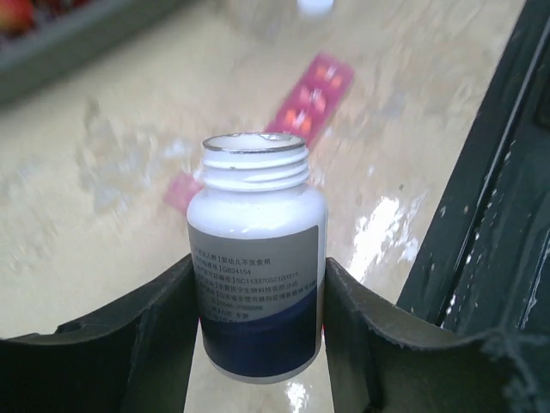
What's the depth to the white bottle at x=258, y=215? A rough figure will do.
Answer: Close to 10cm.
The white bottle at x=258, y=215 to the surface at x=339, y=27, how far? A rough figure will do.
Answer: Roughly 32cm.
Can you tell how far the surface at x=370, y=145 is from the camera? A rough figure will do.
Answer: Approximately 32cm.
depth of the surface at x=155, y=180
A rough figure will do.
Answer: Approximately 30cm.
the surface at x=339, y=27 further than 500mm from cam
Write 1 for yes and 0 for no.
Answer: 0
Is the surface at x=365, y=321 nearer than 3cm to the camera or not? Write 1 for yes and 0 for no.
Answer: 0
